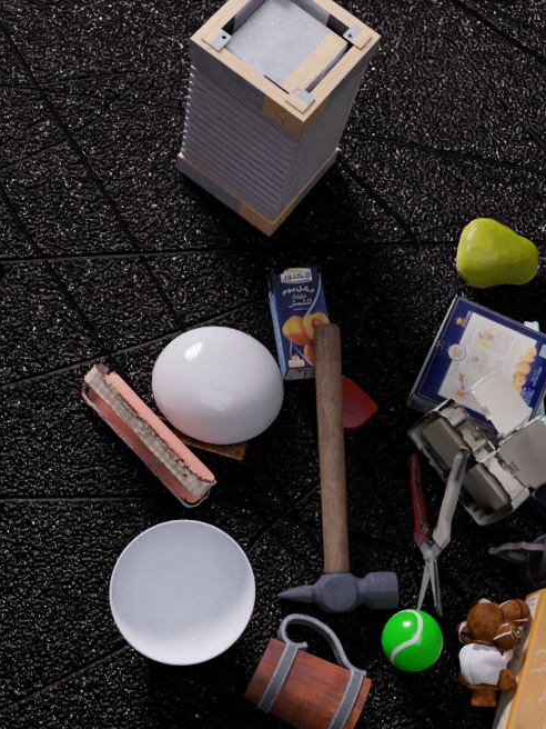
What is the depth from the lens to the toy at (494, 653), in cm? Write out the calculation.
Edge pixels: (487, 599), (487, 707)
True size parallel to the image plane ≈ 11.6 cm
Apparent size = 707 - 599 = 108 px
Focal length ≈ 1020 px
Distance = focal length × true size / apparent size = 1020 × 11.6 / 108 = 109.6 cm
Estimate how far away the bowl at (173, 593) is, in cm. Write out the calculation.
Edge pixels: (108, 593), (255, 593)
True size parallel to the image plane ≈ 15.2 cm
Apparent size = 255 - 108 = 147 px
Distance = focal length × true size / apparent size = 1020 × 15.2 / 147 = 105.5 cm
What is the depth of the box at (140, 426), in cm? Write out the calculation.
Edge pixels: (87, 372), (205, 498)
True size parallel to the image plane ≈ 18.7 cm
Apparent size = √((205 - 87)² + (498 - 372)²) = 173 px
Distance = focal length × true size / apparent size = 1020 × 18.7 / 173 = 110.3 cm
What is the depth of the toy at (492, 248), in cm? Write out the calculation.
Edge pixels: (455, 254), (539, 254)
True size parallel to the image plane ≈ 10.5 cm
Apparent size = 539 - 455 = 84 px
Distance = focal length × true size / apparent size = 1020 × 10.5 / 84 = 127.5 cm
